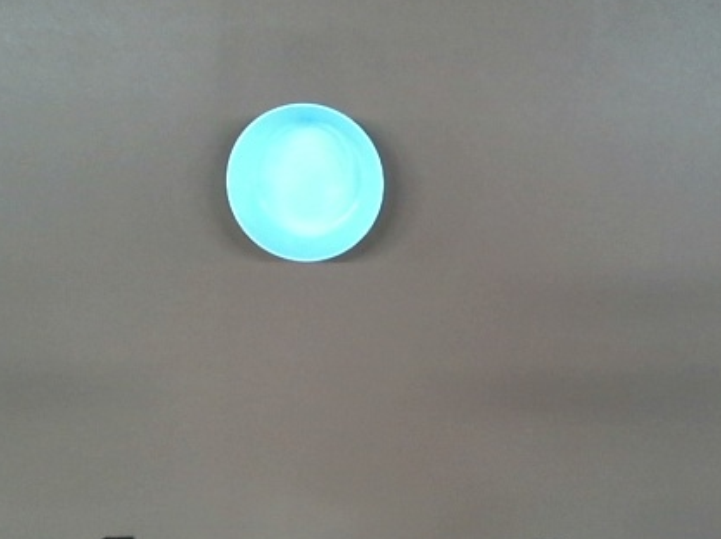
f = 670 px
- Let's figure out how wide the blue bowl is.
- Around 124 mm.
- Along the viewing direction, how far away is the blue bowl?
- Around 553 mm.
